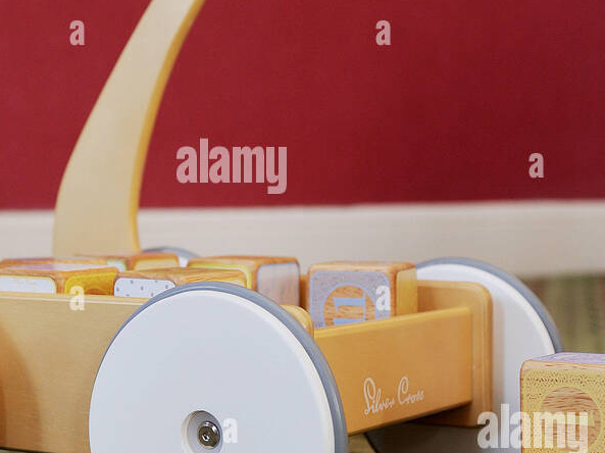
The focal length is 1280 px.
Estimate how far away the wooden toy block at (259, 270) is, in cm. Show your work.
Endpoints: (186, 266), (300, 277)
True span ≈ 10.6 cm
Span in the image = √((300 - 186)² + (277 - 266)²) = 115 px
Depth = focal length · true span / span in the image = 1280 · 10.6 / 115 = 118.0 cm
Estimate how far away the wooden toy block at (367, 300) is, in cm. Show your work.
Endpoints: (304, 298), (415, 284)
True span ≈ 10.1 cm
Span in the image = √((415 - 304)² + (298 - 284)²) = 112 px
Depth = focal length · true span / span in the image = 1280 · 10.1 / 112 = 115.4 cm
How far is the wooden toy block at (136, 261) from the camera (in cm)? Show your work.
Endpoints: (103, 264), (179, 258)
True span ≈ 7.6 cm
Span in the image = √((179 - 103)² + (264 - 258)²) = 76 px
Depth = focal length · true span / span in the image = 1280 · 7.6 / 76 = 128.0 cm
